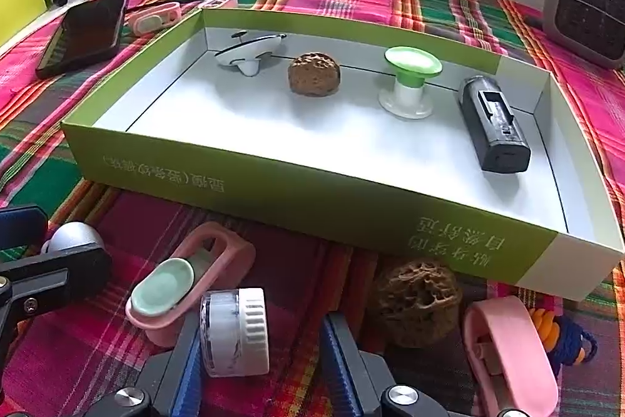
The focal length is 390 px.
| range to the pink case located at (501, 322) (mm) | 102 |
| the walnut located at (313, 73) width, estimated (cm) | 3 |
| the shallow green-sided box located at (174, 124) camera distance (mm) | 202 |
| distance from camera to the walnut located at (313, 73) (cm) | 19 |
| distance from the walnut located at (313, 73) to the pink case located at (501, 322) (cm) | 15 |
